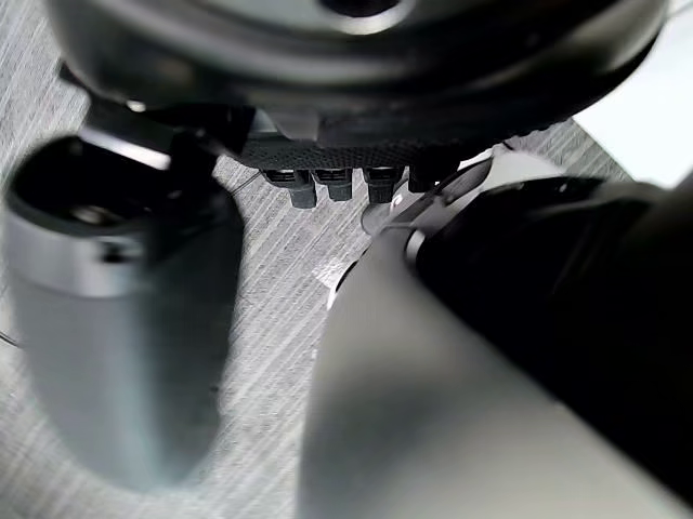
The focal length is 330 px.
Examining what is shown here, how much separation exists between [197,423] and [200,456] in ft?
0.052

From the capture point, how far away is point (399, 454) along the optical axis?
6.7cm

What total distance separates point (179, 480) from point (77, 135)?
8.3cm

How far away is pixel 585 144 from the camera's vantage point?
53.1 centimetres

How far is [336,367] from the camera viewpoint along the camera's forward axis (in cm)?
9.7

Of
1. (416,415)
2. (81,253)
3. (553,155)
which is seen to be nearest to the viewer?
(81,253)

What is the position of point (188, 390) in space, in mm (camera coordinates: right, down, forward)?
(-30, 24, 60)

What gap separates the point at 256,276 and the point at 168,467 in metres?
0.594

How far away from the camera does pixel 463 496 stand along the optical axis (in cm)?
4.9

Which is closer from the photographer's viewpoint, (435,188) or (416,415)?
(416,415)

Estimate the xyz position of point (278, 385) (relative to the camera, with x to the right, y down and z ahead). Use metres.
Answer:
(-0.157, 0.262, 0.700)

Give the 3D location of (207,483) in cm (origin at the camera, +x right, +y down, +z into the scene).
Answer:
(-34.0, 52.1, 76.8)

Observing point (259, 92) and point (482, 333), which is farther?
point (482, 333)

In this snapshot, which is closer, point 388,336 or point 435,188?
point 388,336

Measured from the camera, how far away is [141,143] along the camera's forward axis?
4.7cm

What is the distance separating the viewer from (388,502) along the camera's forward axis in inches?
2.47

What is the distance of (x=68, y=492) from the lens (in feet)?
2.651

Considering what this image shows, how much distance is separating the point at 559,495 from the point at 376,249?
0.336 ft

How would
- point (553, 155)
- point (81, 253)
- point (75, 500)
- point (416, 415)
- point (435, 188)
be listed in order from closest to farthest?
1. point (81, 253)
2. point (416, 415)
3. point (435, 188)
4. point (553, 155)
5. point (75, 500)

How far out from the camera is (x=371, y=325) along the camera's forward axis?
9.8 cm

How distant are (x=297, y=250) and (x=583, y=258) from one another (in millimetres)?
589

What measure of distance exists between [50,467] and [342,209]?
971 millimetres

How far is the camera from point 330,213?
61.7cm
